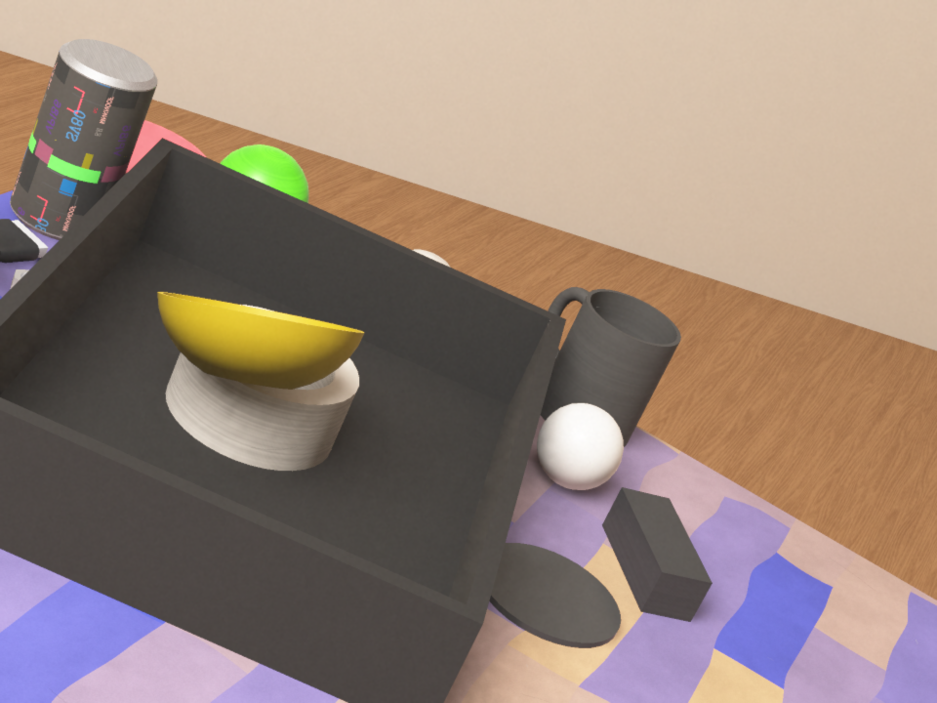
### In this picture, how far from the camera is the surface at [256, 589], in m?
1.0 m.

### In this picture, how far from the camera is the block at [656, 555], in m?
1.2 m.

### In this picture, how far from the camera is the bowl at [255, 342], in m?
1.0 m.

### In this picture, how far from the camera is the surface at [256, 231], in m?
1.3 m.

